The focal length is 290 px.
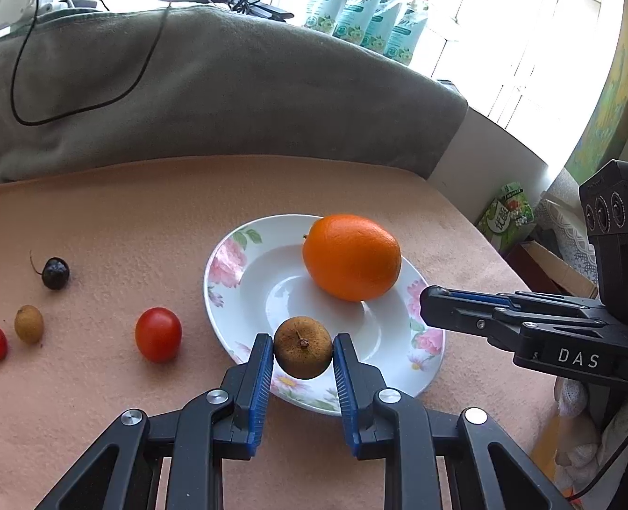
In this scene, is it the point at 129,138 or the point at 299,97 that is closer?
the point at 129,138

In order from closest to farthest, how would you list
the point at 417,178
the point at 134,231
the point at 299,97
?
1. the point at 134,231
2. the point at 299,97
3. the point at 417,178

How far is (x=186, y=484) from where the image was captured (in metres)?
0.043

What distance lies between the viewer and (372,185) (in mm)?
407

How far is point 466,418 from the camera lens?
6.4 cm

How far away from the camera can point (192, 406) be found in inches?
2.76

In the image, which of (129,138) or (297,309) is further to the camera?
(129,138)

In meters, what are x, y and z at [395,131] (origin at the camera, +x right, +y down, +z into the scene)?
(0.130, -0.197, 0.415)

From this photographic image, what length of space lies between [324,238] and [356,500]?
0.174 m

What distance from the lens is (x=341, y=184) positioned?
37.7 cm

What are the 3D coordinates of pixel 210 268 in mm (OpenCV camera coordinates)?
(-68, 8, 179)

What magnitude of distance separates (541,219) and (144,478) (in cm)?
131.7

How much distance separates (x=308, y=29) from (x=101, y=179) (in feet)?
0.958

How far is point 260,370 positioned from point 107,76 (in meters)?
0.304

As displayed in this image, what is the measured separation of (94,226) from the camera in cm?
20.7

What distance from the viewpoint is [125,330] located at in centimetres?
15.7

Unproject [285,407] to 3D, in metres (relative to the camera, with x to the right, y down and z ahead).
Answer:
(-0.016, 0.091, 0.155)

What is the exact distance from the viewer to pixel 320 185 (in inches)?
14.21

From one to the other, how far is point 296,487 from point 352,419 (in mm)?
94

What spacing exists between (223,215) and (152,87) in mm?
158

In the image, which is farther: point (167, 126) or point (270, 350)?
point (167, 126)

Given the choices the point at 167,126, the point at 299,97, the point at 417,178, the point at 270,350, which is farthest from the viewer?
the point at 417,178

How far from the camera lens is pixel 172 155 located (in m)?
0.284
